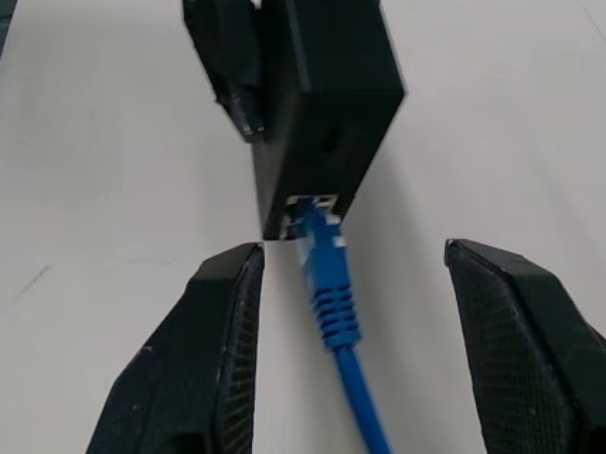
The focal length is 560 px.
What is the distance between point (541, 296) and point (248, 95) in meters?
0.089

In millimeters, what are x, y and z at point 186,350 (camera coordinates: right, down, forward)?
(-14, 15, 69)

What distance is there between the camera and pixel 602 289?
25.7 centimetres

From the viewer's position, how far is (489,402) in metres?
0.082

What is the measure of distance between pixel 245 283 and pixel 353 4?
0.070 meters

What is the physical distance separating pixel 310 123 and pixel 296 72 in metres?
0.011

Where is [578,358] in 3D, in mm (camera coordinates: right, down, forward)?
(32, 15, 65)

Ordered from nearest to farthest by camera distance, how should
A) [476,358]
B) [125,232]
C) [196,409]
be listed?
1. [196,409]
2. [476,358]
3. [125,232]

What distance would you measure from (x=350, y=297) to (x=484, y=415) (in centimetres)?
6.6

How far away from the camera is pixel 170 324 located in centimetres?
7.3

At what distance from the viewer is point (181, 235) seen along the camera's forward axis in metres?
0.243

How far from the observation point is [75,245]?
23.7 cm

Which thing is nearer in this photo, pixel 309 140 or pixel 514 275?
pixel 514 275

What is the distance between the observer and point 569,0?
0.367 metres

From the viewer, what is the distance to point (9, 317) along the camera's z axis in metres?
0.218

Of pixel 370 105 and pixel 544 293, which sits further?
pixel 370 105

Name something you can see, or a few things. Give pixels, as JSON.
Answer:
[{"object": "blue Ethernet cable", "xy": [336, 296]}]

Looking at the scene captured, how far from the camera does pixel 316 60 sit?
11.2cm
